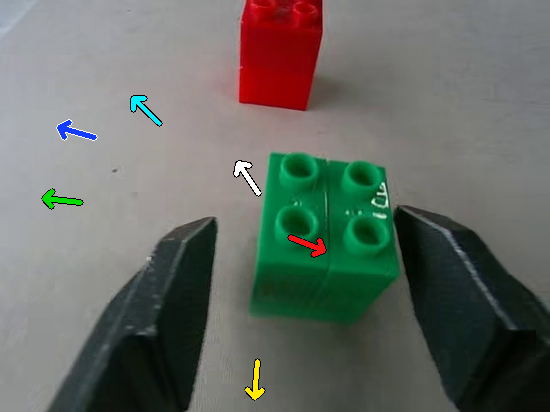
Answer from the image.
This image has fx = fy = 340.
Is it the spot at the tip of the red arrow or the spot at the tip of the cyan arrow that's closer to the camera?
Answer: the spot at the tip of the red arrow
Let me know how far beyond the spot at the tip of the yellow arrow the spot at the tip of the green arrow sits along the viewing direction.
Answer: 3 cm
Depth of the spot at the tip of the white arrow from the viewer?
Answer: 13 cm
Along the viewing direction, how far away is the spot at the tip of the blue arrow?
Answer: 14 cm
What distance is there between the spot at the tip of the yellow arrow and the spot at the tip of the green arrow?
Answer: 10 cm
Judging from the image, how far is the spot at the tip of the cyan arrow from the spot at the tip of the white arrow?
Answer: 6 cm
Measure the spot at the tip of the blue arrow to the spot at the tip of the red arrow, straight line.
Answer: 12 cm
